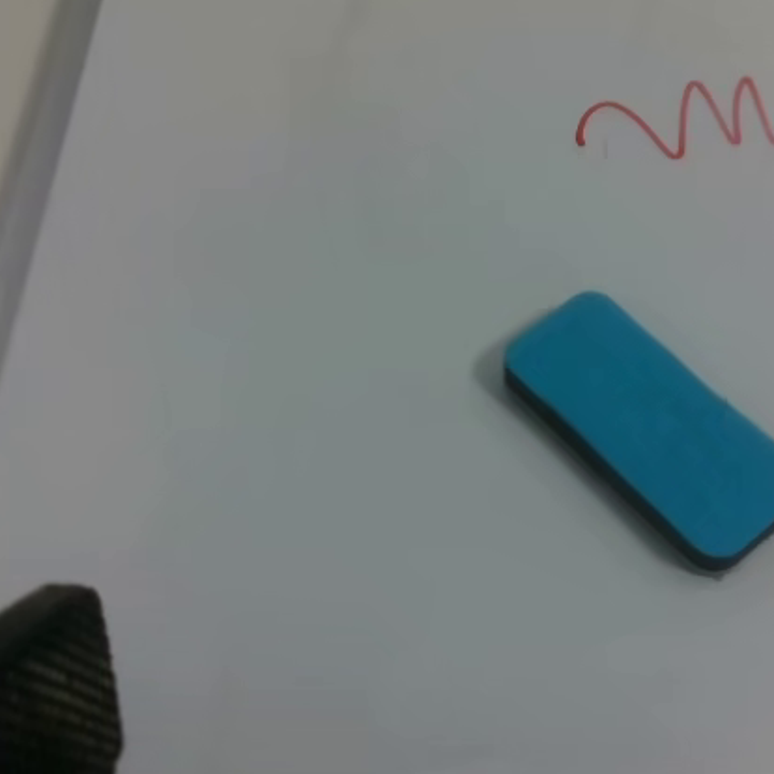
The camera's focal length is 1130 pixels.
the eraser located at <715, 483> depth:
36.9 cm.
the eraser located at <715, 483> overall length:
10.9 cm.
